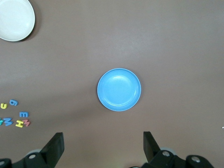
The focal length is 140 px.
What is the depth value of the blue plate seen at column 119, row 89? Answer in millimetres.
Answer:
631 millimetres
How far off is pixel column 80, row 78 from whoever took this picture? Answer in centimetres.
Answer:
62.1 centimetres
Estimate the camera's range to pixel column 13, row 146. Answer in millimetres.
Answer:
661 millimetres
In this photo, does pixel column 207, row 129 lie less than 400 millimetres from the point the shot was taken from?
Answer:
No
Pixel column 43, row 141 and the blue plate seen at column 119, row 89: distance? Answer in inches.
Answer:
17.8 inches
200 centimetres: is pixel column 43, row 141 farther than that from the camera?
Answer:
No
